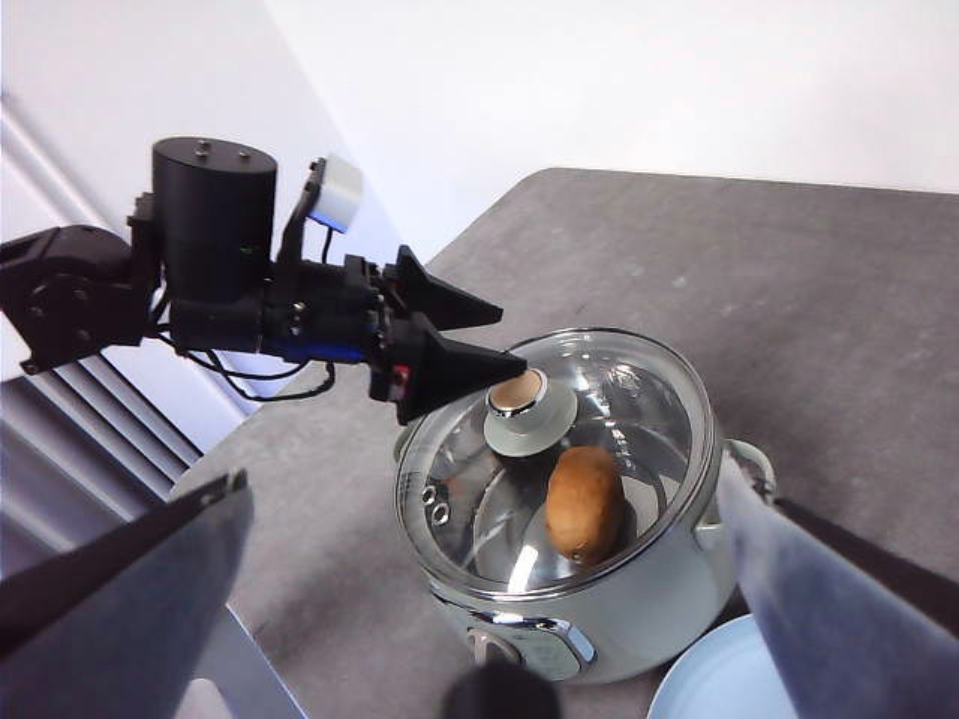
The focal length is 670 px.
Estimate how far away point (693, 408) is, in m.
0.46
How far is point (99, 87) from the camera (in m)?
1.26
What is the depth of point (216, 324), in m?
0.36
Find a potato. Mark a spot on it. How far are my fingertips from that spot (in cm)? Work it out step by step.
Where the fingertips would meet: pixel (491, 487), depth ≈ 13.4 cm
Potato: pixel (585, 505), depth ≈ 47.3 cm
Ahead = object depth − fingertip depth = 47.3 − 13.4 = 33.9 cm
Right of the fingertips ≈ 6.6 cm
Down from the fingertips ≈ 7.8 cm
Straight-line distance = √(ahead² + right² + down²) = √(33.9² + 6.6² + 7.8²) = 35.4 cm
